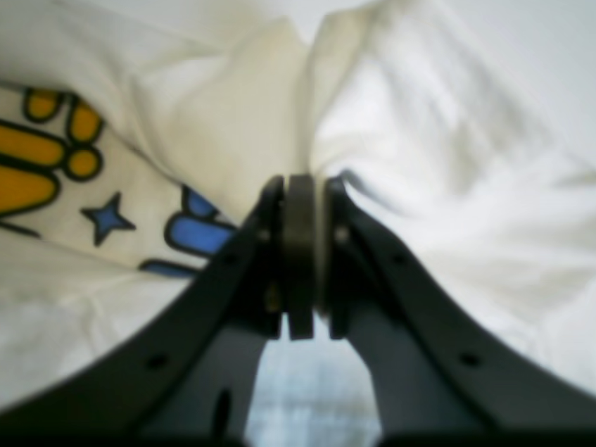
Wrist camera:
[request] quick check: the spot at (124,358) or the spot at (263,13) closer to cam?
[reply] the spot at (124,358)
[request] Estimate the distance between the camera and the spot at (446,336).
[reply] 64 mm
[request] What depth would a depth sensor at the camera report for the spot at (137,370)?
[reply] 59 mm
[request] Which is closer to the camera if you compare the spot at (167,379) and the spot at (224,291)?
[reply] the spot at (167,379)
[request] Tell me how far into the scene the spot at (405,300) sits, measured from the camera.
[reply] 73 mm
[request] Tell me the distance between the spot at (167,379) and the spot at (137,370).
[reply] 5 mm
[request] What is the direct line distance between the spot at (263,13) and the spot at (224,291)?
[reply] 210 mm
